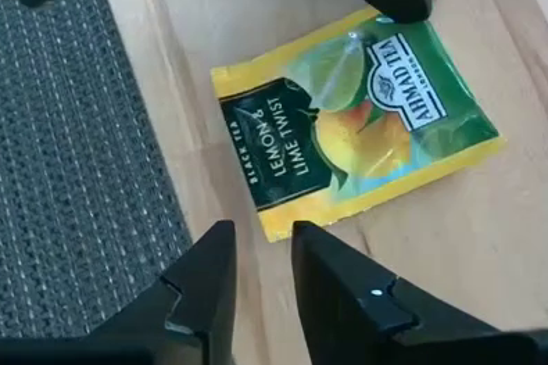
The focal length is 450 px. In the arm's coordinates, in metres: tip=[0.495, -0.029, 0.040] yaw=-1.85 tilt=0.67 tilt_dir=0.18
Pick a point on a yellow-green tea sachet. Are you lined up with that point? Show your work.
Yellow-green tea sachet: pixel (357, 120)
Going straight down, the gripper lands at: (303, 254)
Error right in the picture ≈ 0.020 m
Error up in the picture ≈ 0.042 m
Picture right, in the arm's axes = (cos(yaw), sin(yaw)) = (cos(-1.85), sin(-1.85)) = (-0.276, -0.961)
Picture up, in the arm's axes = (-sin(yaw), cos(yaw)) = (0.961, -0.276)
Move = error right * picture right + error up * picture up = 0.020 * (-0.276, -0.961) + 0.042 * (0.961, -0.276) = (0.035, -0.031) m
New position = tip + move = (0.495, -0.029) + (0.035, -0.031) = (0.530, -0.060) m
Length of the move = sqrt(0.035^2 + (-0.031)^2) = 0.047 m
Lined up (within 0.02 m)? 0.047 >= 0.02, so no
